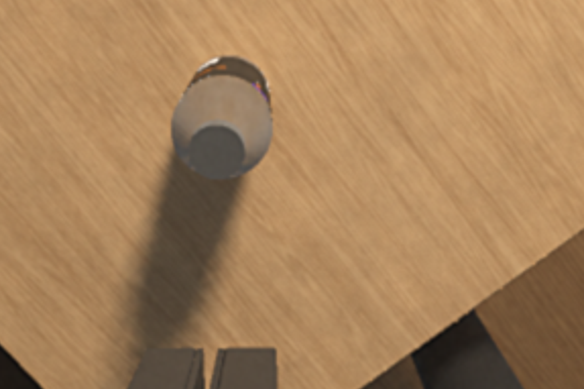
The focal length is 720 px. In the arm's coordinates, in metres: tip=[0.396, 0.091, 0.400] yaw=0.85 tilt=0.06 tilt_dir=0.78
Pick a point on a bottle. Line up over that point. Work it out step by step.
Bottle: pixel (224, 110)
Going straight down, the gripper lands at: (247, 58)
Offset right in the picture ≈ -0.011 m
Offset up in the picture ≈ -0.010 m
Picture right, in the arm's axes = (cos(yaw), sin(yaw)) = (cos(0.85), sin(0.85)) = (0.660, 0.751)
Picture up, in the arm's axes = (-sin(yaw), cos(yaw)) = (-0.751, 0.660)
Move = offset right × picture right + offset up × picture up = -0.011 × (0.660, 0.751) + (-0.010) × (-0.751, 0.660) = (0.000, -0.015) m
Goal = tip + move = (0.396, 0.091) + (0.000, -0.015) = (0.396, 0.076) m
Distance to move = √(0.000² + (-0.015)²) = 0.015 m
Already lined up (within 0.02 m)? 0.015 < 0.02, so yes
